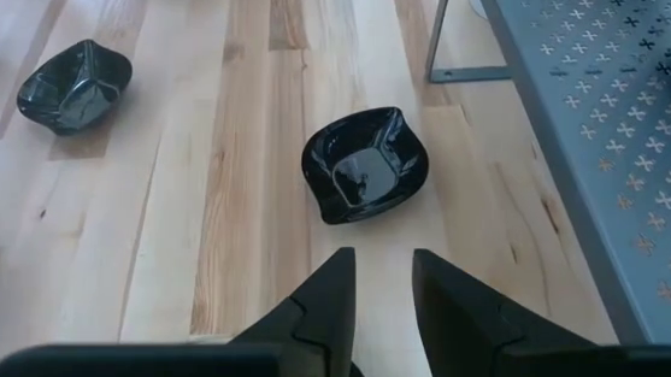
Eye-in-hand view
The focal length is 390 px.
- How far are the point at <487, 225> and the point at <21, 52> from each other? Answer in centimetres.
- About 46.2 centimetres.
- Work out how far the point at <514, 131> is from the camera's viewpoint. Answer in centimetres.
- About 32.2 centimetres.
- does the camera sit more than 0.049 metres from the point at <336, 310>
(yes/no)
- Yes.
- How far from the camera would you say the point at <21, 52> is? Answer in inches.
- About 15.5 inches.
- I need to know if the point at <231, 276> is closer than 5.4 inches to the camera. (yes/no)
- No.
